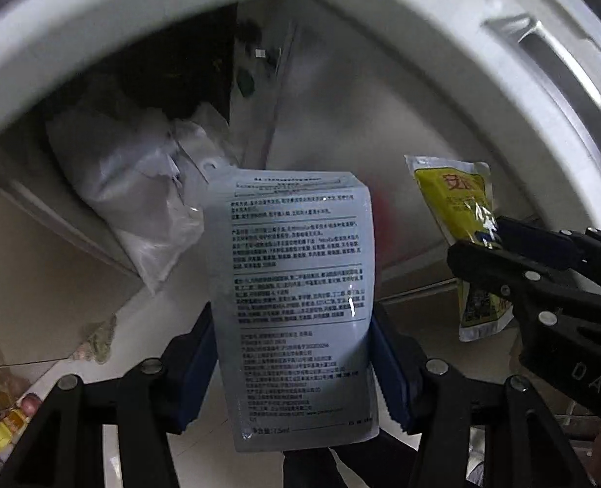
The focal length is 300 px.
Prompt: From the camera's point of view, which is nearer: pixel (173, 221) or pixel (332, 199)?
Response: Pixel (332, 199).

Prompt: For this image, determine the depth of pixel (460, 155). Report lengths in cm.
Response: 24.3 cm.

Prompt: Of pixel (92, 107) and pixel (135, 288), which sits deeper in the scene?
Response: Pixel (135, 288).

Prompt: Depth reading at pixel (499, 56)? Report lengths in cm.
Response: 16.7 cm.

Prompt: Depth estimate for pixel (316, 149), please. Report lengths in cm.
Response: 42.4 cm.

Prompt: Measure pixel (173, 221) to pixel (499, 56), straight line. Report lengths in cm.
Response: 71.4 cm.

